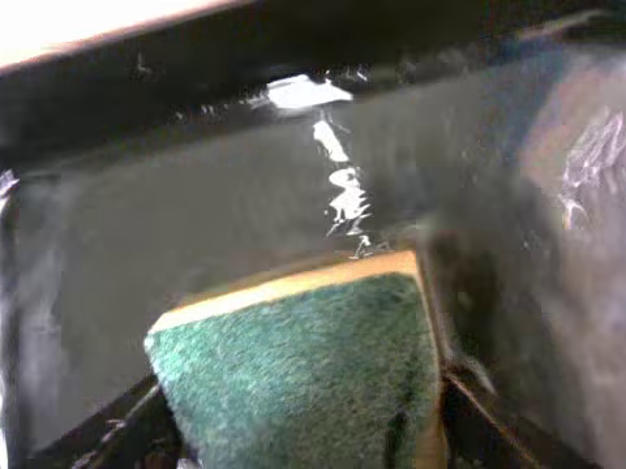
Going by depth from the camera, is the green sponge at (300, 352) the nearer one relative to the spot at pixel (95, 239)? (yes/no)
yes
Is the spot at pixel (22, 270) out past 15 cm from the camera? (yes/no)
no
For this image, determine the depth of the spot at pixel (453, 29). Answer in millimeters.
It's roughly 104 mm from the lens.
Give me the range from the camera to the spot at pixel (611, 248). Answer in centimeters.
The camera is 9.5 cm from the spot at pixel (611, 248).
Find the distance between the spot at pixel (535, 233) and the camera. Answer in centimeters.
I'd say 9.8 cm.
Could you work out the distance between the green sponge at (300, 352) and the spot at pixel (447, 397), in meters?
~0.031 m
